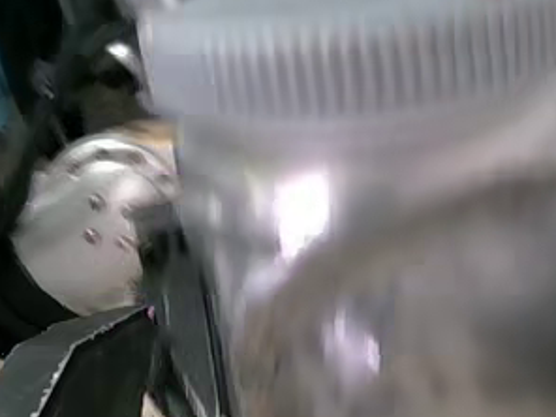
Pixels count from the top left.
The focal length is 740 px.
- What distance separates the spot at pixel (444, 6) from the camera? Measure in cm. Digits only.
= 7.1
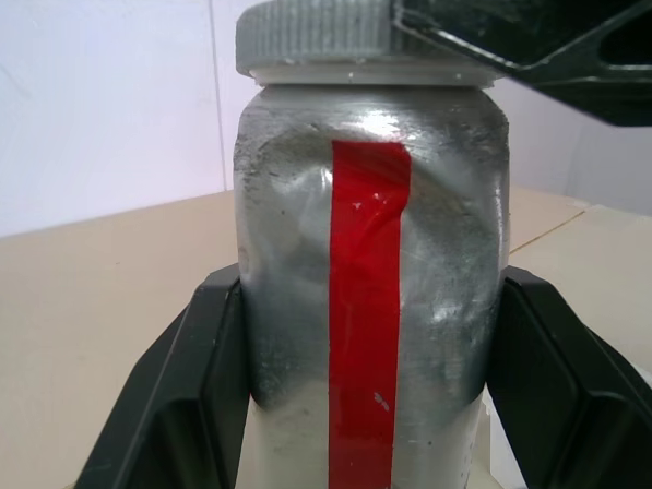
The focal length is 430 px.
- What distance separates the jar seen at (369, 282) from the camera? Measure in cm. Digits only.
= 6.7
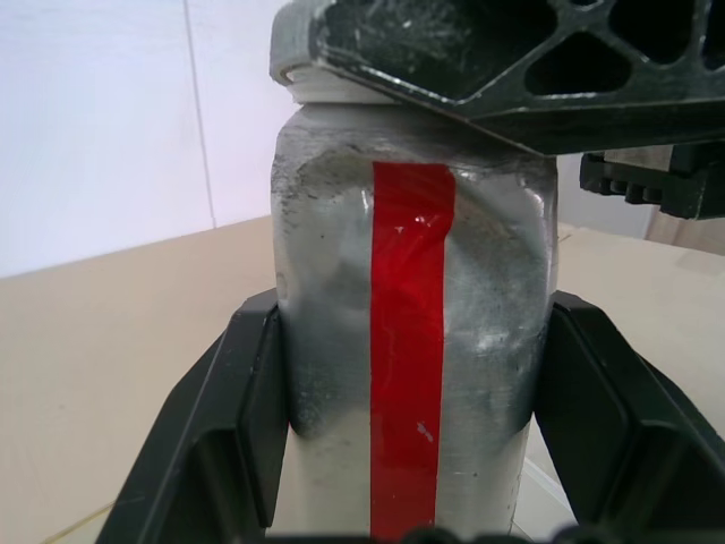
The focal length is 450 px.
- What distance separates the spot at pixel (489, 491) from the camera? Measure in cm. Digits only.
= 8.3
